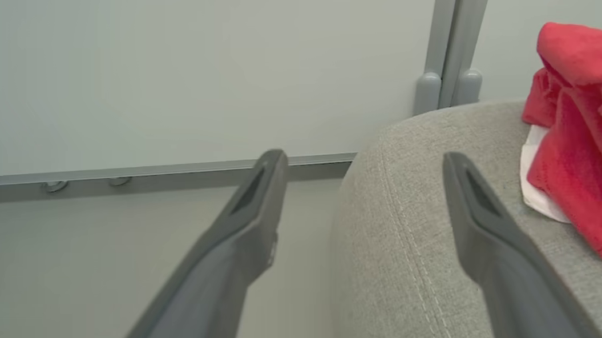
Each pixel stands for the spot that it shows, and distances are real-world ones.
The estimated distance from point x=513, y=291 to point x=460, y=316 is 15.7 cm.
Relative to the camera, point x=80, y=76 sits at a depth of 56.9 cm.
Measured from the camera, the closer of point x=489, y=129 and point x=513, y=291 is point x=513, y=291.
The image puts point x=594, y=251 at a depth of 20.0 cm.
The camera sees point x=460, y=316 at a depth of 20.7 cm.
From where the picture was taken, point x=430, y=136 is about 30.8 cm away.
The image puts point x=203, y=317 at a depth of 7.1 cm.
